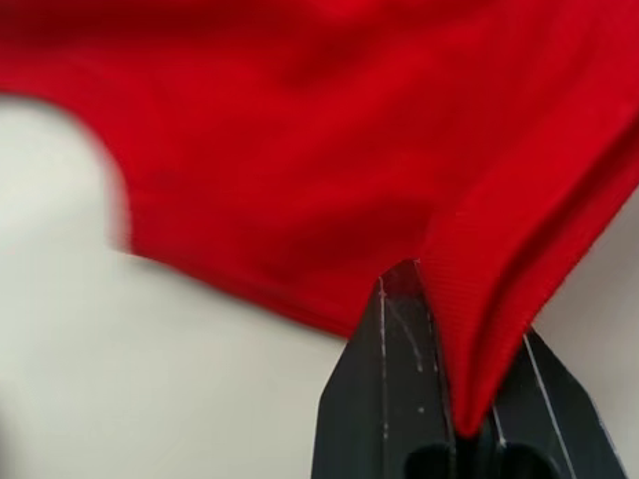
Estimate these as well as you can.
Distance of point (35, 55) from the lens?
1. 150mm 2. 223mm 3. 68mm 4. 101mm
2

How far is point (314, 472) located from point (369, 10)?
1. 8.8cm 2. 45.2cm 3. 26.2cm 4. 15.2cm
4

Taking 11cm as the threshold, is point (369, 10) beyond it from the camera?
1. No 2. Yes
2

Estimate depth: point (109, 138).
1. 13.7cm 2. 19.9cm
2

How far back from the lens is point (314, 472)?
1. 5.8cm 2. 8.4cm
1

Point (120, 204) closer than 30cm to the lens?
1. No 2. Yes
2

